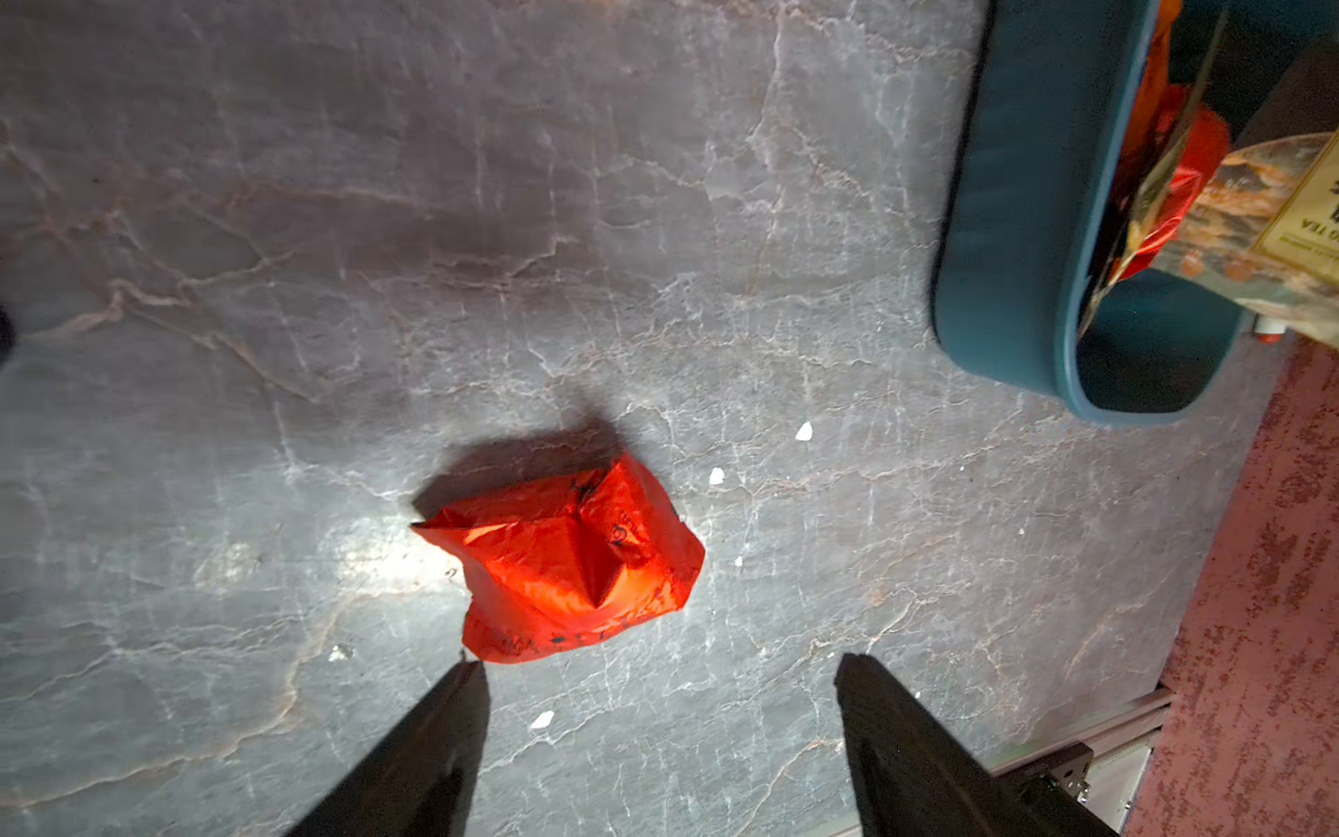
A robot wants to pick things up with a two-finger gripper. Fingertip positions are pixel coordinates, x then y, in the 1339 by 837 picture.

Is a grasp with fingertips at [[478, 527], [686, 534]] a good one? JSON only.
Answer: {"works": false, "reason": "slips"}

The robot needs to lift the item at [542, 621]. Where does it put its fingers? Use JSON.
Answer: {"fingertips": [[475, 438], [570, 661]]}

